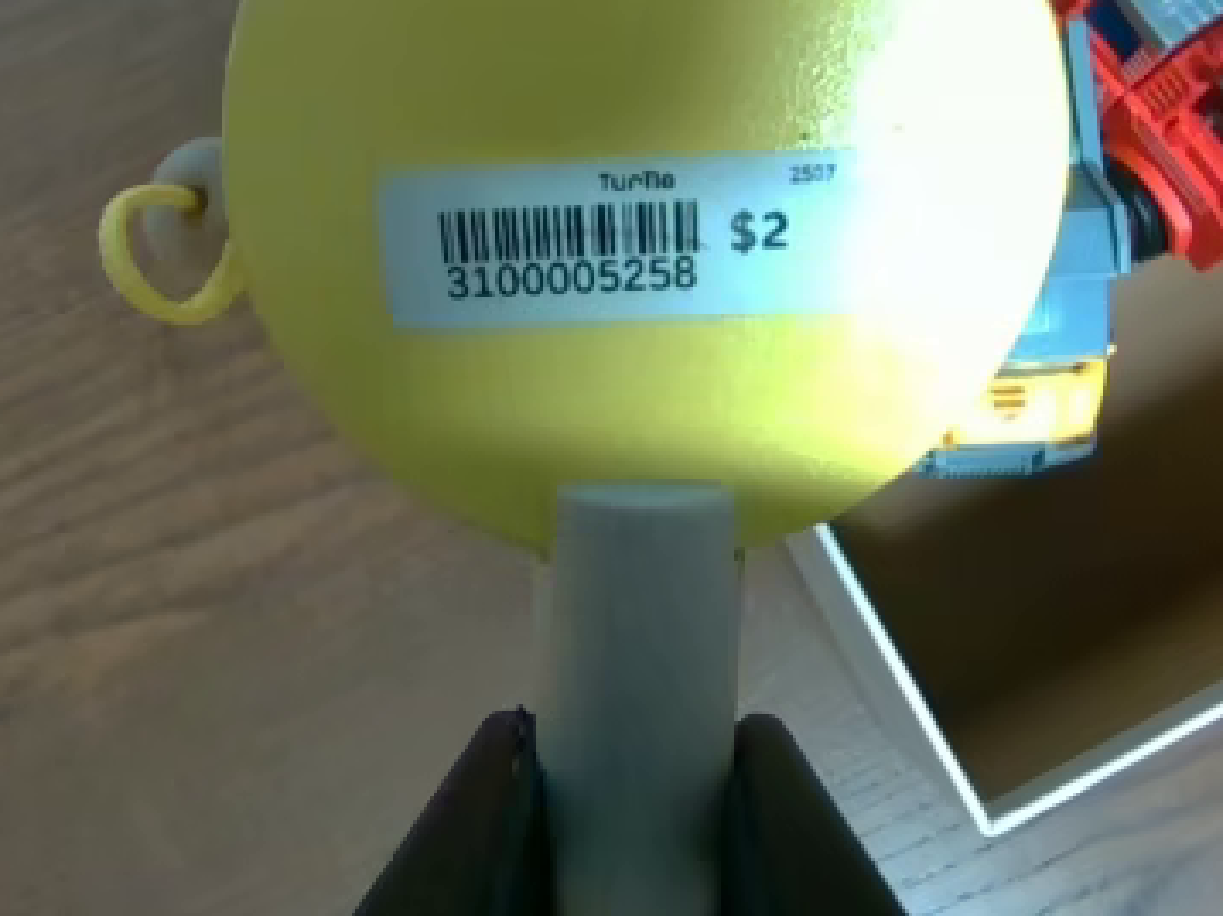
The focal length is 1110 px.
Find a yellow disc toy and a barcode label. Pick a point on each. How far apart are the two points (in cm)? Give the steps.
Yellow disc toy: pixel (647, 87), depth ~ 7.4 cm
Barcode label: pixel (667, 234), depth ~ 7.6 cm
Difference in the image plane ~ 1.0 cm
Depth difference = 7.6 - 7.4 = 0.2 cm
Distance = sqrt(difference in the image plane**2 + depth difference**2) = sqrt(1.0**2 + 0.2**2) = 1.0 cm
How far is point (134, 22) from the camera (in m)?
0.349
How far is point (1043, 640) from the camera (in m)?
0.297
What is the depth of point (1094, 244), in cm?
24.5
